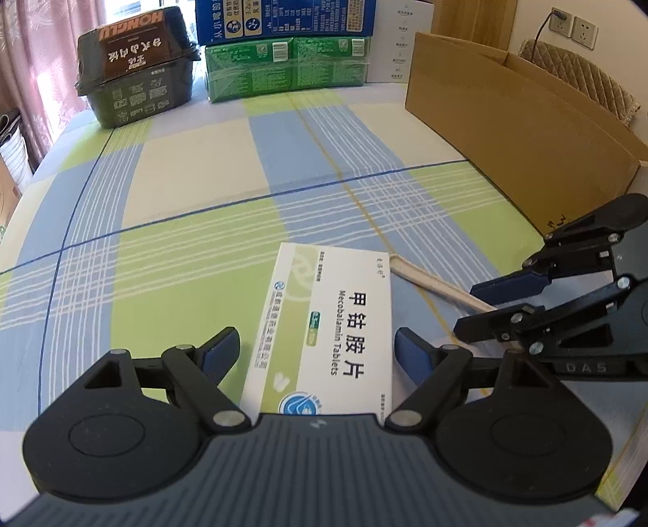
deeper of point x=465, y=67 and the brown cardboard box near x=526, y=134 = point x=465, y=67
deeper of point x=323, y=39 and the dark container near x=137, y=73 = point x=323, y=39
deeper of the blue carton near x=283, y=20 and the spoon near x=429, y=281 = the blue carton
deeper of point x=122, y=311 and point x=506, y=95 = point x=506, y=95
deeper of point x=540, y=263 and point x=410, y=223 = point x=410, y=223
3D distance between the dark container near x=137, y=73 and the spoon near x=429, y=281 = 44.7 cm
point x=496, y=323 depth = 14.9 cm
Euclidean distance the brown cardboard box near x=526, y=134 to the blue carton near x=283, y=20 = 36.0 cm
